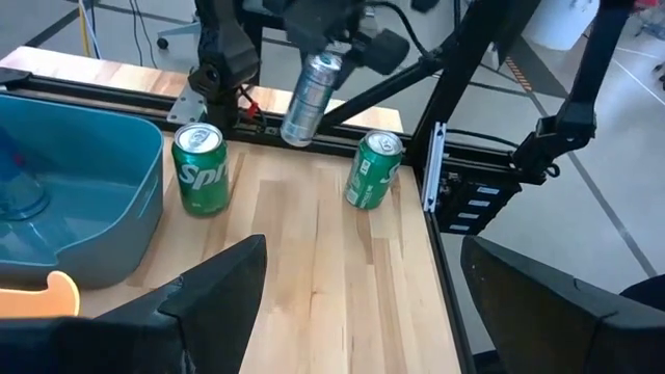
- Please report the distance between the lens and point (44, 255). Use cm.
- 38.9 centimetres
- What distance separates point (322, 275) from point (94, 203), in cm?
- 32.3 centimetres
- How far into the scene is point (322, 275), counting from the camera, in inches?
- 17.9 inches
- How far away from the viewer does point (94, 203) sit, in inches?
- 17.6 inches
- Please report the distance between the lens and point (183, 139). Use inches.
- 15.7 inches
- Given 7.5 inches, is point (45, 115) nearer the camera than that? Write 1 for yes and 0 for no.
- 0
